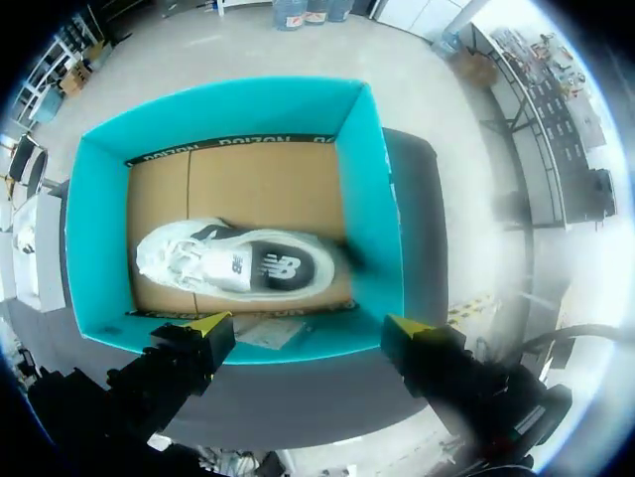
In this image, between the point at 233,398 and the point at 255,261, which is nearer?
the point at 255,261

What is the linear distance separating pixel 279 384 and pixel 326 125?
0.439 m

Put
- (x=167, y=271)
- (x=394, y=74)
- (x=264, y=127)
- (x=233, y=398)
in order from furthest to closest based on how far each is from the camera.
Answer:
1. (x=394, y=74)
2. (x=233, y=398)
3. (x=264, y=127)
4. (x=167, y=271)

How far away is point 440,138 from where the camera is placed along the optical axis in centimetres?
128.6

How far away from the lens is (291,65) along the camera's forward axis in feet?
3.249

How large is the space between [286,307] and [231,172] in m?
0.229

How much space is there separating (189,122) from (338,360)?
0.445m

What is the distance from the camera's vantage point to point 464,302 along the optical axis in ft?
4.170

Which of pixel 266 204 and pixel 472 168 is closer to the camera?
pixel 266 204

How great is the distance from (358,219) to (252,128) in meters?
0.201

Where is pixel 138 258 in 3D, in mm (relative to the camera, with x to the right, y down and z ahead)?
(-256, 28, 231)

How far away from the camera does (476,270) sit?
4.251ft

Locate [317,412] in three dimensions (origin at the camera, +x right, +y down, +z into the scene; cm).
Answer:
(1.2, 35.0, 31.8)

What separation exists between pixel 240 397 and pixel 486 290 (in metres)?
1.964

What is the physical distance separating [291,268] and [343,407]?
1.073 feet

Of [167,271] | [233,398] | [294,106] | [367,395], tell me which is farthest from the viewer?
[367,395]

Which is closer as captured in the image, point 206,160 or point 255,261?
point 255,261

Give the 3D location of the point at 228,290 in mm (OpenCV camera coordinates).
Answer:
(-92, 57, 216)

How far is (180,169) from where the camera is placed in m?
0.291

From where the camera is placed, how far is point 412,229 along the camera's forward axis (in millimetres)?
356

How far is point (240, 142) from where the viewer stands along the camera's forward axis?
0.993 feet

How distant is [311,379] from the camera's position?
1.048ft

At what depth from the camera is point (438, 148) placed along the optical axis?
4.189 ft
